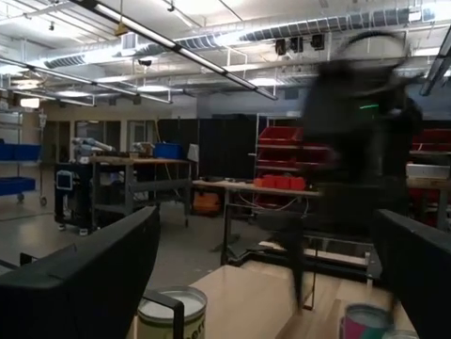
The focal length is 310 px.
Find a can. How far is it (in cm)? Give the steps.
Location: (365, 324)
Edge pixels: (340, 321), (389, 321)
Size in pixels = 389 - 340 = 49 px
Real size ≈ 6.3 cm
Depth = focal length × real size / size in pixels = 310 × 6.3 / 49 = 39.9 cm
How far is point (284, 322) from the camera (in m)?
0.46
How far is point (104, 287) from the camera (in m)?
0.07
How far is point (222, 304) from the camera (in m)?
0.50
